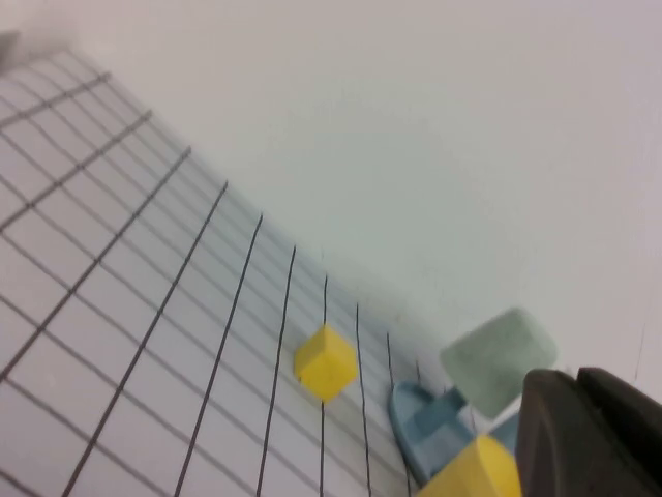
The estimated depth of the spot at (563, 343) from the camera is 738 mm.
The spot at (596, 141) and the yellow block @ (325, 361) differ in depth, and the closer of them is the yellow block @ (325, 361).
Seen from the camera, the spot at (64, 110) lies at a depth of 477 mm.
